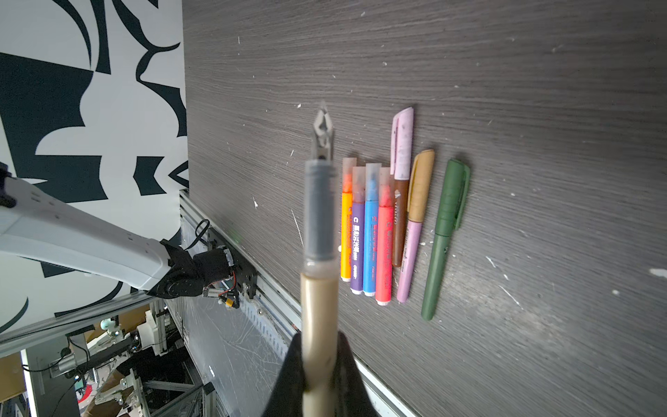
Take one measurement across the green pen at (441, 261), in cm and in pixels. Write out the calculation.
Real size ≈ 13.5 cm
Edges: (431, 319), (460, 161)
Apparent size = √((460 - 431)² + (319 - 161)²) = 161 px
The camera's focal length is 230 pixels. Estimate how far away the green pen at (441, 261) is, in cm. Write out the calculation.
Distance from the camera = focal length · real size / apparent size = 230 · 13.5 / 161 = 19.3 cm
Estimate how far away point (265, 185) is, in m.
0.381
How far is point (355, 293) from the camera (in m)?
0.283
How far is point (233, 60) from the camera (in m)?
0.393
